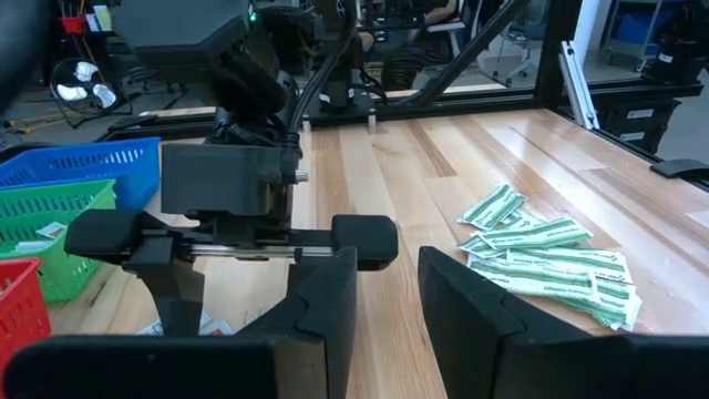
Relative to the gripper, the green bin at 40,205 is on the left.
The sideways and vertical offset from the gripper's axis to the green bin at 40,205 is 31cm left and 6cm down.
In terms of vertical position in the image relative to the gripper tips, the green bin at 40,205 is further up.
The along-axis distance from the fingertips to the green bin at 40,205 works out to 22cm.
